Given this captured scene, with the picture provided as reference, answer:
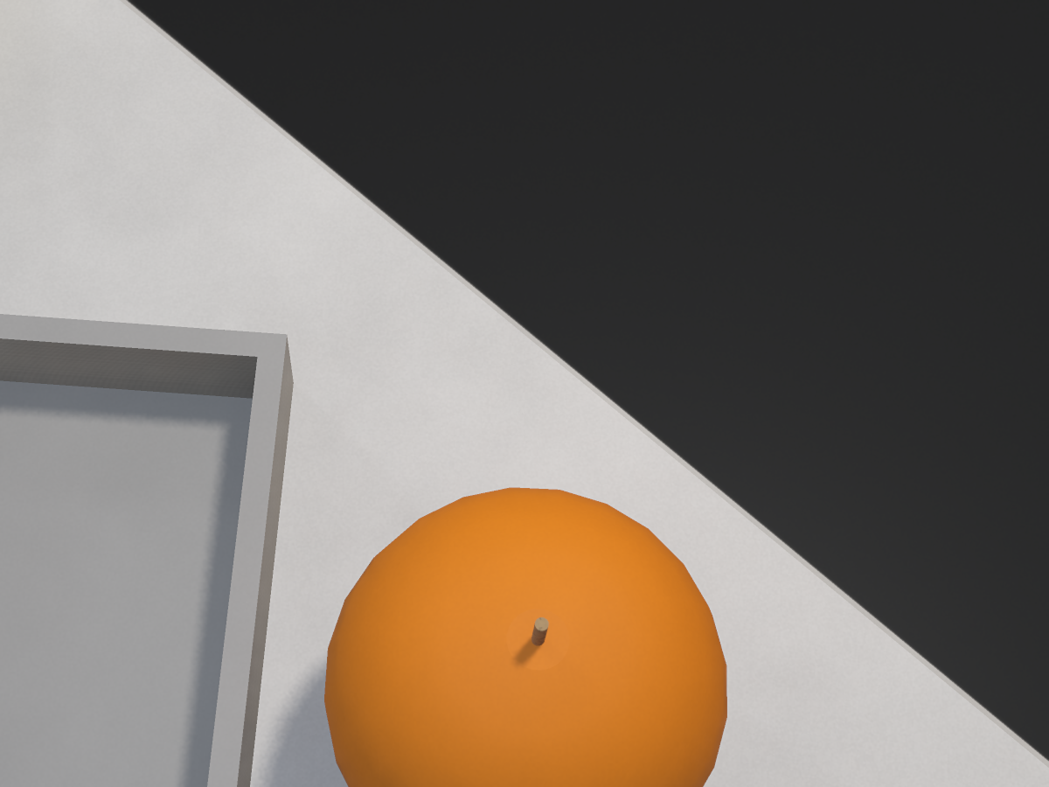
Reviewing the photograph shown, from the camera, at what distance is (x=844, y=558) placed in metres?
1.35

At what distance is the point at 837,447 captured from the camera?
1382mm

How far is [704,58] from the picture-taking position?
1506 mm

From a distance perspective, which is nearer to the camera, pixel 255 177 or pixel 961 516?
pixel 255 177

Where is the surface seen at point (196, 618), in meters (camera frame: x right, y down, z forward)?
(-0.073, 0.050, 0.418)

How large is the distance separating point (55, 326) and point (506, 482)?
0.353 ft

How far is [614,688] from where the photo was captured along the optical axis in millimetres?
346

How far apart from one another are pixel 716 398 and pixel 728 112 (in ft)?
0.81

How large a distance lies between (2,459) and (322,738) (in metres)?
0.10

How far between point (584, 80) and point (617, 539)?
1.16m

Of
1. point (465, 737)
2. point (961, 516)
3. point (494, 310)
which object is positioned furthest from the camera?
point (961, 516)

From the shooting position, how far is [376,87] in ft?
4.85

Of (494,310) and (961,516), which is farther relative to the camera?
(961,516)

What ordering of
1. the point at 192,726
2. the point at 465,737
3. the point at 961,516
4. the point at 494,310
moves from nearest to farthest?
1. the point at 465,737
2. the point at 192,726
3. the point at 494,310
4. the point at 961,516

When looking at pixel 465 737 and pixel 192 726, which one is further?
pixel 192 726

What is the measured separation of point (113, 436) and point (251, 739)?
7.9cm

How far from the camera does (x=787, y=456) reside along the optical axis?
1377 mm

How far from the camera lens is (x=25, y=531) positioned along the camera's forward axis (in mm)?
423

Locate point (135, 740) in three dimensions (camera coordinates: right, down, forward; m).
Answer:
(-0.084, 0.075, 0.406)

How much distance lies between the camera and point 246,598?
1.295 ft

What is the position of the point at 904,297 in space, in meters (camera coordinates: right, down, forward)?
(0.289, -0.073, 1.433)

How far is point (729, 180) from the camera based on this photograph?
4.802ft

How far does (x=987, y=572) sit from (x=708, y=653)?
1.03m
